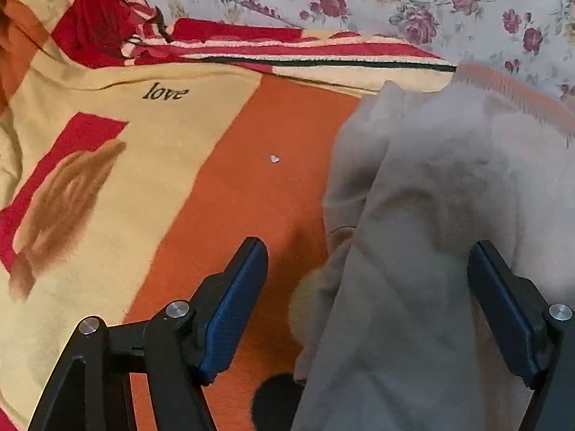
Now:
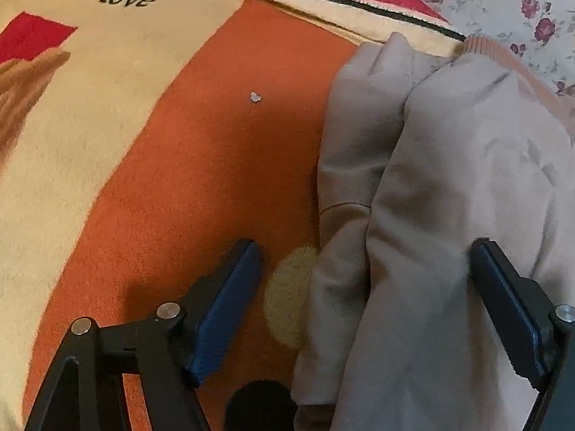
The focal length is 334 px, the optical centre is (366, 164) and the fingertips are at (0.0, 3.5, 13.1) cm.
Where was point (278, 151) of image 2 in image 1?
[295, 197]
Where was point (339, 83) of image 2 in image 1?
[341, 134]
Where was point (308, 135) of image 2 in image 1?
[319, 181]
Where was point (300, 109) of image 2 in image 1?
[312, 162]
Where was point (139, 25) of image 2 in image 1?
[178, 113]
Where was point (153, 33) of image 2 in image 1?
[190, 118]
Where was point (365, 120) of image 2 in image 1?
[357, 160]
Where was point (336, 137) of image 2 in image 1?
[336, 178]
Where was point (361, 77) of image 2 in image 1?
[358, 125]
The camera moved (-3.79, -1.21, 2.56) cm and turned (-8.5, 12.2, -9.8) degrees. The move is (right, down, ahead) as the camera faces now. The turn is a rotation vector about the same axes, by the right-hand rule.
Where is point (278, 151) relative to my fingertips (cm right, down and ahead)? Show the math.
In image 1: (295, 197)
Lens distortion: small
Corrected for the turn = (295, 197) rotated by (8.5, -12.2, 9.8) degrees = (216, 128)
Parallax in x = 216 - 278 = -62 px
Pixels from centre = 216 - 366 = -150 px
Depth = (focal length * move right - pixels from centre * move ahead) / parallax = (334 * (-3.79) - (-150) * 2.56) / (-62) = (-1265.86 - (-384)) / (-62) = -881.86 / (-62) = 14.2 cm
Right of the camera = (x - centre x) * depth / focal length = (278 - 366) * 14.2 / 334 = -3.7 cm
Down from the camera = (y - centre y) * depth / focal length = (151 - 164) * 14.2 / 334 = -0.6 cm
From the fingertips = (right, down, depth) - fingertips = (-3.7, -0.6, 14.2) - (0.0, 3.5, 13.1) = (-3.7, -4.1, 1.1) cm
Is that point where the fingertips would close? no
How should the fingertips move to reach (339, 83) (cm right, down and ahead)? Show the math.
In image 1: (341, 134)
Lens distortion: small
Corrected for the turn = (341, 134) rotated by (8.5, -12.2, 9.8) degrees = (276, 70)
Parallax in x = 276 - 339 = -63 px
Pixels from centre = 276 - 366 = -90 px
Depth = (focal length * move right - pixels from centre * move ahead) / parallax = (334 * (-3.79) - (-90) * 2.56) / (-63) = (-1265.86 - (-230.4)) / (-63) = -1035.46 / (-63) = 16.4 cm
Right of the camera = (x - centre x) * depth / focal length = (339 - 366) * 16.4 / 334 = -1.3 cm
Down from the camera = (y - centre y) * depth / focal length = (83 - 164) * 16.4 / 334 = -4.0 cm
From the fingertips = (right, down, depth) - fingertips = (-1.3, -4.0, 16.4) - (0.0, 3.5, 13.1) = (-1.3, -7.5, 3.3) cm
Is that point where the fingertips would close? no
